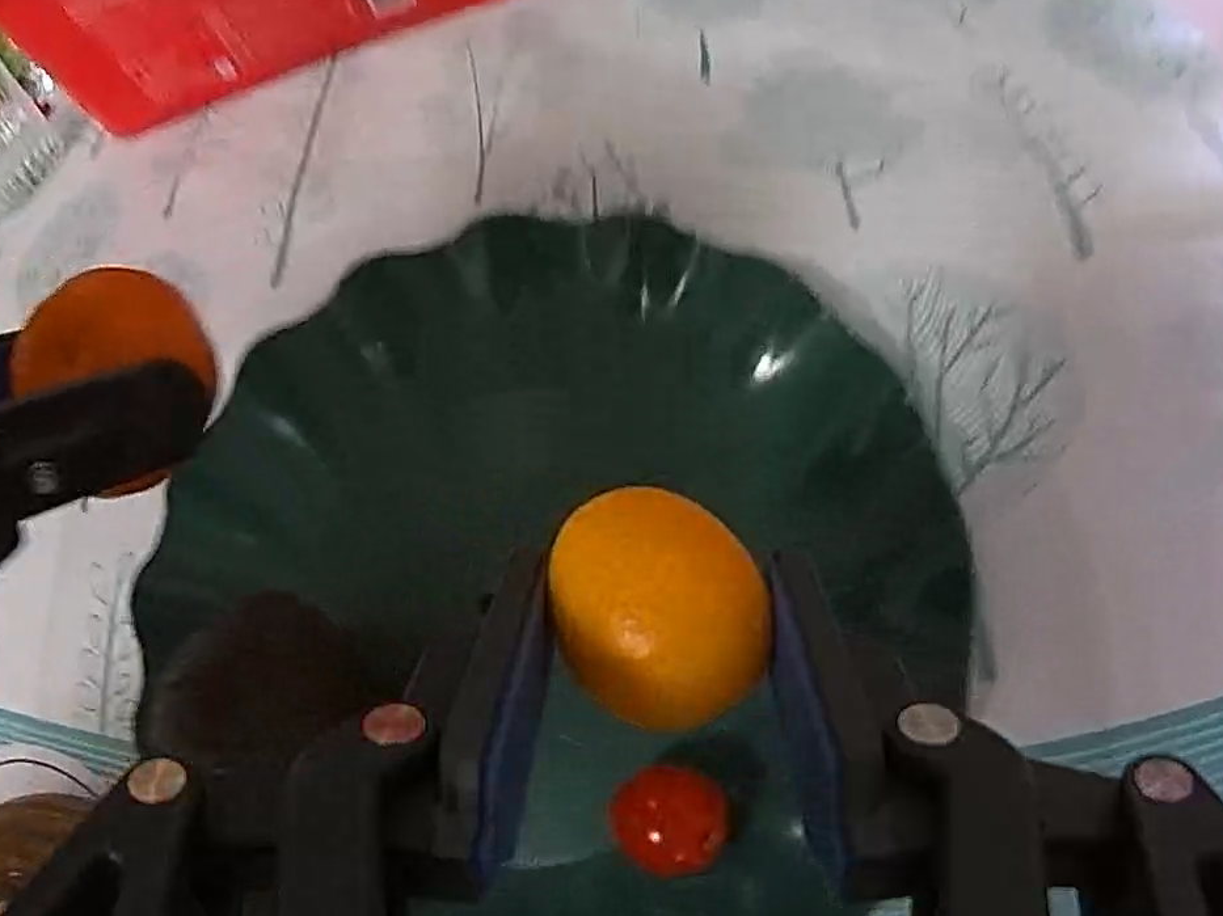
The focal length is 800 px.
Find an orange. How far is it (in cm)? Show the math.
Position in the image: (657, 594)
Edges: (565, 661), (747, 552)
Size in the image = sqrt((747 - 565)**2 + (661 - 552)**2) = 212 px
Actual size ~ 3.0 cm
Distance = focal length * actual size / size in the image = 800 * 3.0 / 212 = 11.3 cm
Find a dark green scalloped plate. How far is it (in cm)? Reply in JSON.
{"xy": [519, 368], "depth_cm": 24.3}
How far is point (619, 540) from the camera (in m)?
0.11
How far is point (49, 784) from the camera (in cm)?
20.4
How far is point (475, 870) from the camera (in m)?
0.07
